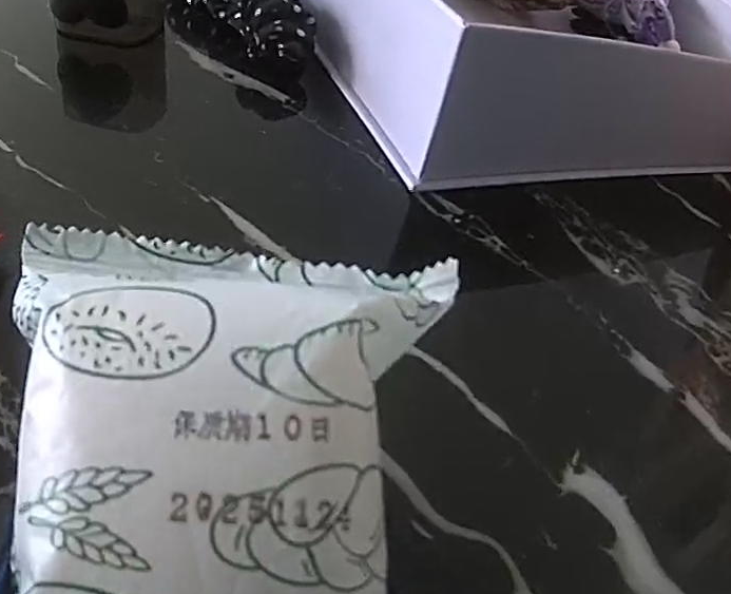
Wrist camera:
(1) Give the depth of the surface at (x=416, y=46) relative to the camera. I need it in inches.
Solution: About 7 in
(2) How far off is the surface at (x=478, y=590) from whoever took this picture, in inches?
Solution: About 5 in
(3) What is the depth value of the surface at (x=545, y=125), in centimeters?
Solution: About 20 cm
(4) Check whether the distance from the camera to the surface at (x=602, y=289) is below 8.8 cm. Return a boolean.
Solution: False
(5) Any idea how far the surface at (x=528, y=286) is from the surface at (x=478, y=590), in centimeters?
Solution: About 9 cm
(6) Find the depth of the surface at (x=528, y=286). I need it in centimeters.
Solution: About 19 cm
